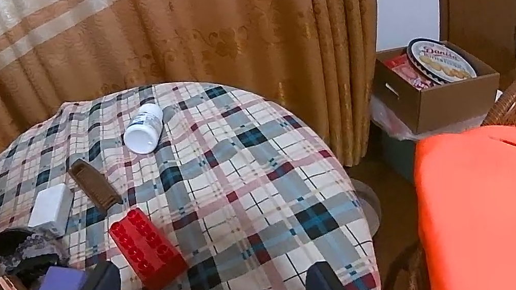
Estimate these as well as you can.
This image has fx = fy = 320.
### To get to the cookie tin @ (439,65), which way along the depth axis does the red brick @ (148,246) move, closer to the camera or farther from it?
farther

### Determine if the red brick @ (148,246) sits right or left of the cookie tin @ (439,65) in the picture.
left

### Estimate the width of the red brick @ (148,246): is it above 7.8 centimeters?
no

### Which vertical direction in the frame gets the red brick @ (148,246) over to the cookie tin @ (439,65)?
up

